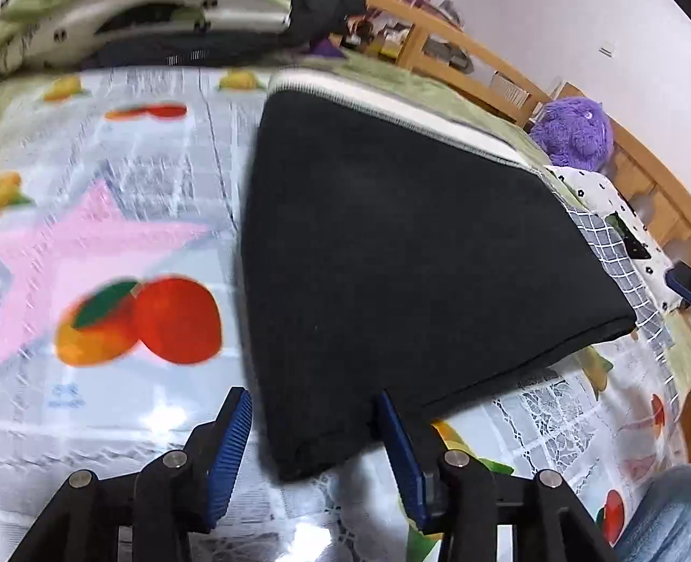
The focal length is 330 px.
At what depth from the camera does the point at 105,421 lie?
9.4 cm

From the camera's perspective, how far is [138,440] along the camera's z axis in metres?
0.096

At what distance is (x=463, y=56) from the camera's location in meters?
1.770

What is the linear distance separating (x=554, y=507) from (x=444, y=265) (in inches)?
5.51

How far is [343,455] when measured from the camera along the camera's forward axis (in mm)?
107

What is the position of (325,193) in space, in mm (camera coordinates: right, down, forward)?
(-10, -49, 182)

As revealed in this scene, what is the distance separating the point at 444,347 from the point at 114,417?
0.479ft

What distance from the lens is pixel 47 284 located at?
0.388ft

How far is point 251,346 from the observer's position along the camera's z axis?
133 millimetres

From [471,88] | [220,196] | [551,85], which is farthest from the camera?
[551,85]

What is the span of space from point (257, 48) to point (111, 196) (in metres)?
0.444

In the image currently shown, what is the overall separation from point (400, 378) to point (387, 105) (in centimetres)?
24.6

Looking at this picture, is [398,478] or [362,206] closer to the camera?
[398,478]

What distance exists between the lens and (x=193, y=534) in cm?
8.2

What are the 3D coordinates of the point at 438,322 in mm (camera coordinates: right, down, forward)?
(45, 19, 154)

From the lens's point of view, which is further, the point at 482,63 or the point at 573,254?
the point at 482,63

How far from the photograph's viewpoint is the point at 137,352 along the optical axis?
0.120m

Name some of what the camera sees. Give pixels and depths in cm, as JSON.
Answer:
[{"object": "fruit-print cloth", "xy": [77, 260], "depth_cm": 13.5}, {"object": "black pants", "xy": [400, 260], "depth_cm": 17.0}, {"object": "white waistband", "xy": [400, 105], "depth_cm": 27.7}]
